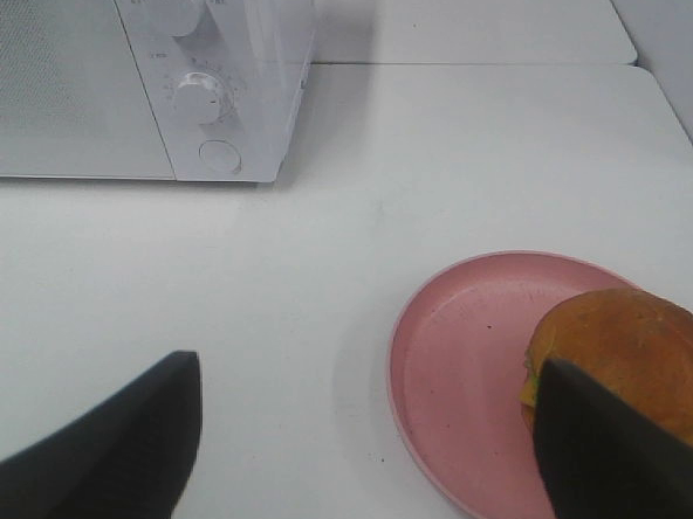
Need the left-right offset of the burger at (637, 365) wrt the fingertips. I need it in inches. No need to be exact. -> right 5in
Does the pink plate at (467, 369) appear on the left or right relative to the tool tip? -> right
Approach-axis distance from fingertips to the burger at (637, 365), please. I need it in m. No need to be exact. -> 0.15m
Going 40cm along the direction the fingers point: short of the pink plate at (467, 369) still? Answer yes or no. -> no
